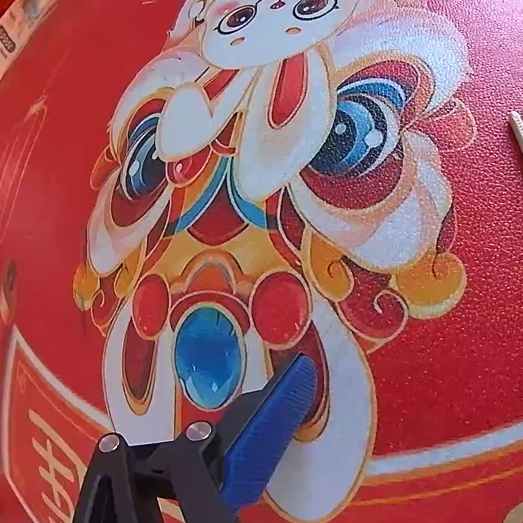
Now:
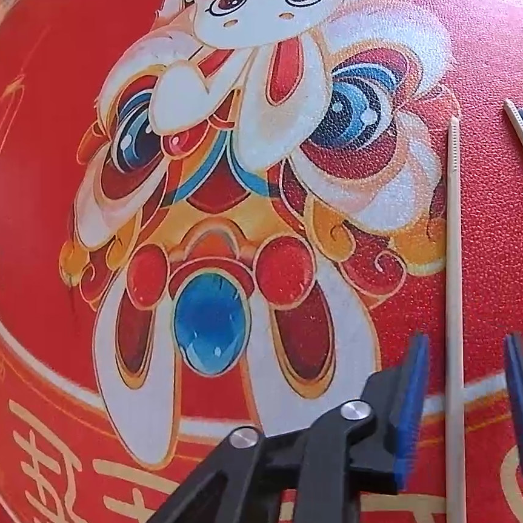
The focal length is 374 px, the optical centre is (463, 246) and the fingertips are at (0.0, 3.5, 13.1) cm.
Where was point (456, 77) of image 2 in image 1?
[472, 90]
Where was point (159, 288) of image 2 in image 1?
[161, 319]
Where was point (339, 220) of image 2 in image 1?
[337, 255]
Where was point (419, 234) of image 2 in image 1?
[423, 271]
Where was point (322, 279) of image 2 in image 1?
[317, 319]
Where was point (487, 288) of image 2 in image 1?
[499, 332]
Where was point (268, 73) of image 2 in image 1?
[271, 93]
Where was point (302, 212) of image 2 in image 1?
[299, 246]
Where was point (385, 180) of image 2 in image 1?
[389, 210]
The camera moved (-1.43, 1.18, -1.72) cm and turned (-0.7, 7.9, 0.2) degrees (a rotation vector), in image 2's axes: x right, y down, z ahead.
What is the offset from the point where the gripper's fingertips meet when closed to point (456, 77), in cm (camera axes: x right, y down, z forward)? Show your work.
In image 1: (472, 90)
Lens distortion: noticeable, but triangulation still works here
Corrected for the turn = (472, 90) rotated by (0.7, -7.9, -0.2) degrees = (420, 84)
Parallax in x = 420 − 456 = -36 px
Pixels from centre = 420 − 463 = -43 px
Depth = (focal length × move right − pixels from centre × move ahead) ÷ parallax = (374 × (-1.43) − (-43) × (-1.72)) ÷ (-36) = (-534.82 − 73.96) ÷ (-36) = -608.78 ÷ (-36) = 16.9 cm
Right of the camera ≈ -0.3 cm
Down from the camera ≈ -8.2 cm
From the fingertips = (right, down, depth) − fingertips = (-0.3, -8.2, 16.9) − (0.0, 3.5, 13.1) = (-0.3, -11.7, 3.8) cm
Would the fingertips close on that exact spot? no
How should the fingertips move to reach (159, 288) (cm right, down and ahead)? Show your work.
In image 1: (161, 319)
Lens distortion: too large to triangulate
Depth by eye ≈ 11.1 cm
Right of the camera ≈ -12.1 cm
Down from the camera ≈ 1.7 cm
From the fingertips = (right, down, depth) − fingertips = (-12.1, 1.7, 11.1) − (0.0, 3.5, 13.1) = (-12.1, -1.8, -2.0) cm
Would the fingertips close on that exact spot? no
